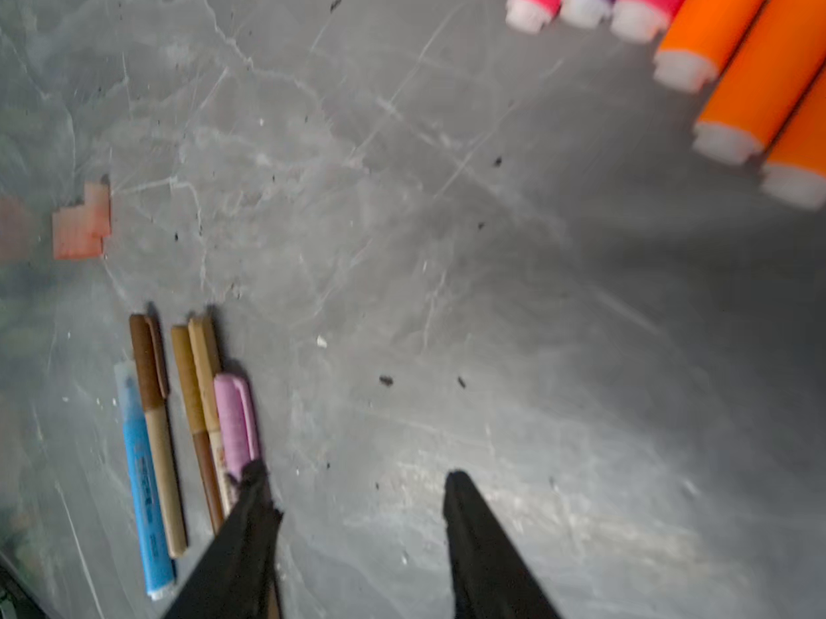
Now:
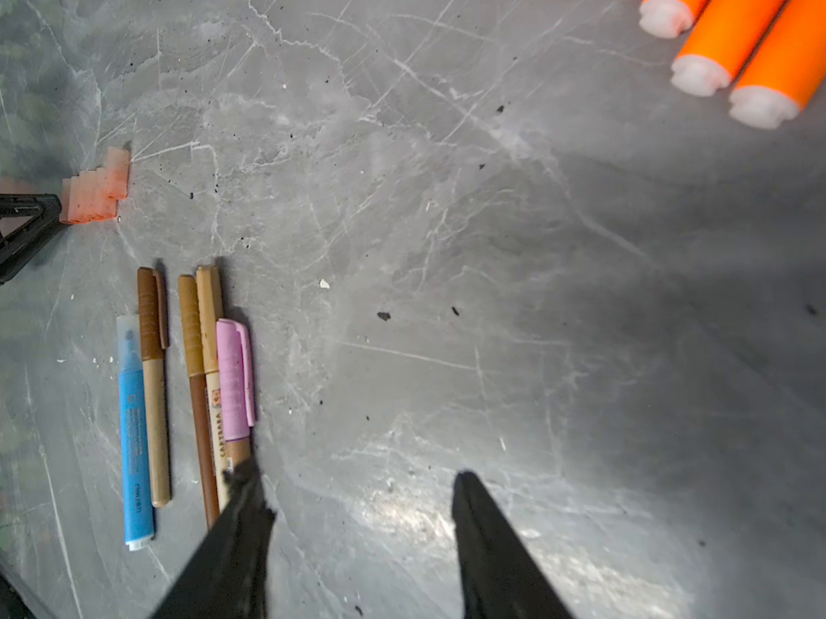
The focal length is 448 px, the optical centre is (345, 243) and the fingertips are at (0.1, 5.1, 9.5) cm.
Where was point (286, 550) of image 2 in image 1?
[305, 609]
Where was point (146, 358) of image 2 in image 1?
[147, 408]
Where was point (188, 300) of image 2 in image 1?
[183, 353]
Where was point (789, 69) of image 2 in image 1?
out of view
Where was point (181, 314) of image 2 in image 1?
[178, 365]
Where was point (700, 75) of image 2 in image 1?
[727, 142]
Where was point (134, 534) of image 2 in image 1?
[155, 583]
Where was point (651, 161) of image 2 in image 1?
[671, 232]
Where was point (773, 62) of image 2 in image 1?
[813, 135]
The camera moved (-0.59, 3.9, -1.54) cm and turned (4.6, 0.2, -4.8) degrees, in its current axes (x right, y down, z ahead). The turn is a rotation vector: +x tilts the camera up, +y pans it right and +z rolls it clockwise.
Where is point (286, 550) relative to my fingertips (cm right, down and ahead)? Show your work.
Match in image 1: (305, 609)
Lens distortion: small
With the camera's turn undone = (305, 609) rotated by (-4.6, -0.2, 4.8) degrees = (266, 668)
Parallax in y = 668 − 550 = 118 px
Pixels from centre = 668 − 243 = 425 px
Depth = (focal length × move down − pixels from centre × move ahead) / parallax = (448 × 3.9 − 425 × (-1.54)) / 118 = (1747.2 − (-654.5)) / 118 = 2401.7 / 118 = 20.4 cm
Right of the camera ≈ -2.7 cm
Down from the camera ≈ 13.1 cm
Offset = (right, down, depth) − fingertips = (-2.7, 13.1, 20.4) − (0.1, 5.1, 9.5) = (-2.8, 8.0, 10.9) cm
Would closing now pinch that exact spot? no
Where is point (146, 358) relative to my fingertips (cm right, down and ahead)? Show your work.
Match in image 1: (147, 408)
Lens distortion: small
With the camera's turn undone = (147, 408) rotated by (-4.6, -0.2, 4.8) degrees = (124, 432)
Parallax in y = 432 − 358 = 74 px
Pixels from centre = 432 − 243 = 189 px
Depth = (focal length × move down − pixels from centre × move ahead) / parallax = (448 × 3.9 − 189 × (-1.54)) / 74 = (1747.2 − (-291.06)) / 74 = 2038.26 / 74 = 27.5 cm
Right of the camera ≈ -12.3 cm
Down from the camera ≈ 6.6 cm
Offset = (right, down, depth) − fingertips = (-12.3, 6.6, 27.5) − (0.1, 5.1, 9.5) = (-12.4, 1.5, 18.0) cm
Would closing now pinch that exact spot? no
